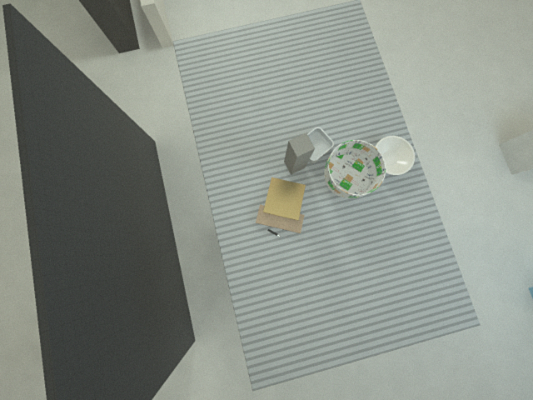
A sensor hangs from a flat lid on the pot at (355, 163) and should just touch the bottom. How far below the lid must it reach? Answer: 9 centimeters.
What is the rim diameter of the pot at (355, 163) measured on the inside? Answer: 15 centimeters.
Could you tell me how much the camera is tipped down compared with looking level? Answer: 80°.
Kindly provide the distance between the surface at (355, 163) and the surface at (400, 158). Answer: 14 centimeters.
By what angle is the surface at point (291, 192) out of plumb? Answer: 82°.
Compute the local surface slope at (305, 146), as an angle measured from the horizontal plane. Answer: 0°.
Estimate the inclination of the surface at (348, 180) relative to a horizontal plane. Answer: 0°.
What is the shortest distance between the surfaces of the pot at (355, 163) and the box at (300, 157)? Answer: 5 centimeters.
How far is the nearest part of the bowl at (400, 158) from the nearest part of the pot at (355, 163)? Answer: 1 centimeter.
